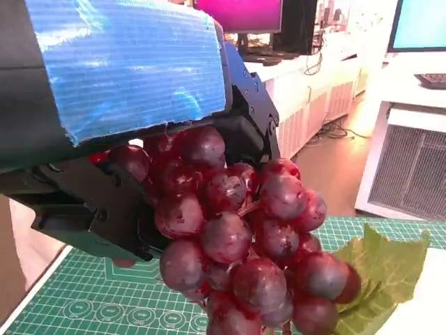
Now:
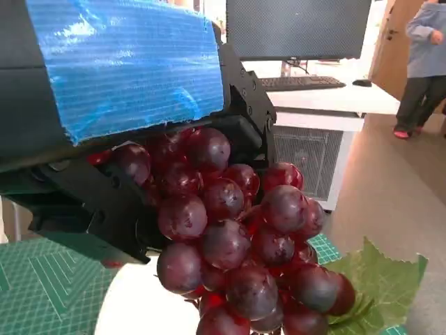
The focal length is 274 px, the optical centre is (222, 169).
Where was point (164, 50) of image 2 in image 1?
moved
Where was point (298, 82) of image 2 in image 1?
out of view
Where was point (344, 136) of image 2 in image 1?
out of view
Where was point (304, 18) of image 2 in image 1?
out of view
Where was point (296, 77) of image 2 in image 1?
out of view
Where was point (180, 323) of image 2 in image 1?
out of view
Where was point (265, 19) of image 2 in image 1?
out of view
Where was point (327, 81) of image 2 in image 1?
out of view
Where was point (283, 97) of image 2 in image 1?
out of view
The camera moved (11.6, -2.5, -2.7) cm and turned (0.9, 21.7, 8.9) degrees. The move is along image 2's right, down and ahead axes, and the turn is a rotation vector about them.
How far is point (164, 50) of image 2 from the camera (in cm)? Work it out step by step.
In image 1: it moved, so can't triangulate
Depth ≈ 6.4 cm
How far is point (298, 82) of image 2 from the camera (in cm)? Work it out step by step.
In image 1: out of view, so can't triangulate
Depth ≈ 118.6 cm
